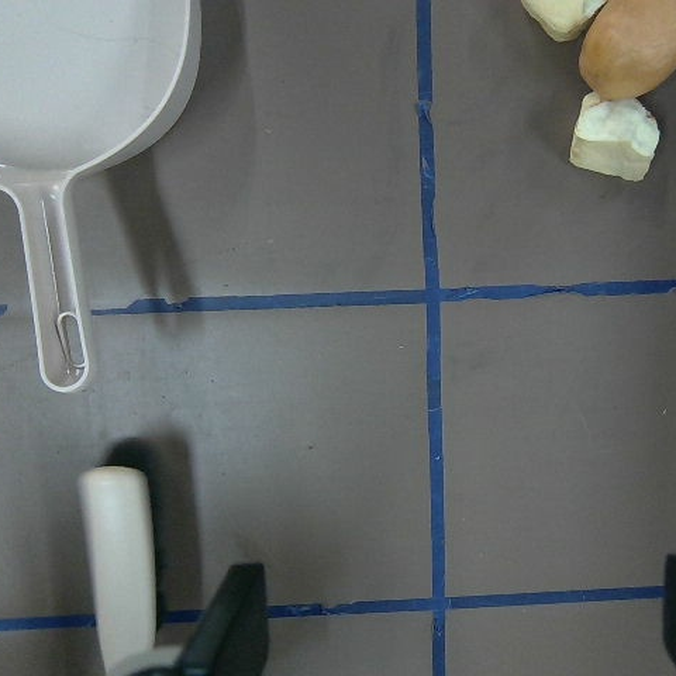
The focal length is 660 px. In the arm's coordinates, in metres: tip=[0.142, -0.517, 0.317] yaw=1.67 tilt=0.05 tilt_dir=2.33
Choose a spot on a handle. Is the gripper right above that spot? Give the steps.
Handle: pixel (47, 224)
Going straight down, the gripper lands at: (412, 381)
Gap right in the image ≈ -0.221 m
Gap up in the image ≈ 0.111 m
Image right, in the arm's axes = (cos(yaw), sin(yaw)) = (cos(1.67), sin(1.67)) = (-0.099, 0.995)
Image up, in the arm's axes = (-sin(yaw), cos(yaw)) = (-0.995, -0.099)
Move = gap right × image right + gap up × image up = -0.221 × (-0.099, 0.995) + 0.111 × (-0.995, -0.099) = (-0.089, -0.231) m
New position = tip + move = (0.142, -0.517) + (-0.089, -0.231) = (0.053, -0.748) m
Length of the move = √((-0.089)² + (-0.231)²) = 0.248 m
Lined up (within 0.02 m)? 0.248 ≥ 0.02, so no
